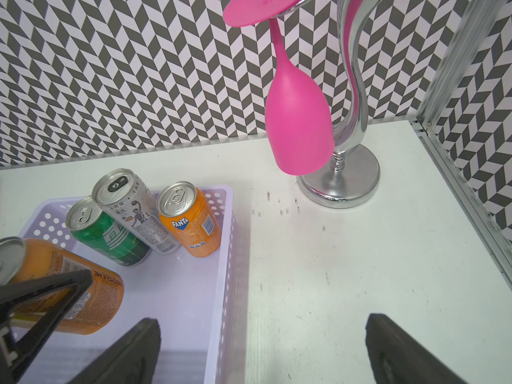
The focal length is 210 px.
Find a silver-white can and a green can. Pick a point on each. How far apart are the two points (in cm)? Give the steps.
Silver-white can: at (123, 196), depth ≈ 25.9 cm
Green can: at (95, 229), depth ≈ 28.2 cm
Difference in the image plane ≈ 6.5 cm
Depth difference = 28.2 - 25.9 = 2.3 cm
Distance = sqrt(difference in the image plane^2 + depth difference^2) = sqrt(6.5^2 + 2.3^2) = 6.9 cm
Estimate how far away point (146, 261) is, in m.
0.36
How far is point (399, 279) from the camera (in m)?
0.30
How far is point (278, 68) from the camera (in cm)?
21.4
